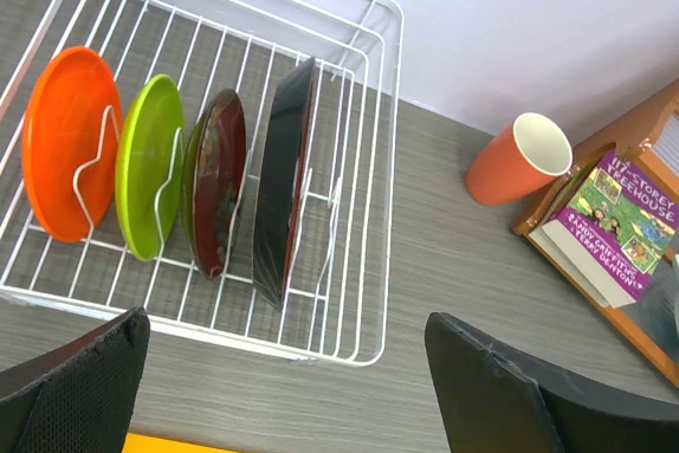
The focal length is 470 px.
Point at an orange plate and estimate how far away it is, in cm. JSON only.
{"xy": [72, 94], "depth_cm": 34.5}
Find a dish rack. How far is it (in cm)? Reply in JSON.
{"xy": [214, 32], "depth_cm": 54.3}
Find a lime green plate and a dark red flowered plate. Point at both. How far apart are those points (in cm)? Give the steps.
Lime green plate: at (156, 115), depth: about 35.2 cm
Dark red flowered plate: at (218, 144), depth: about 35.6 cm
Difference in the image plane: about 5.1 cm
Depth difference = 35.6 - 35.2 = 0.4 cm
Total distance = sqrt(difference in the image plane^2 + depth difference^2) = sqrt(5.1^2 + 0.4^2) = 5.1 cm
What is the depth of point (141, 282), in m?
0.42
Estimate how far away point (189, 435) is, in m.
0.39
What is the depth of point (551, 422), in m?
0.08
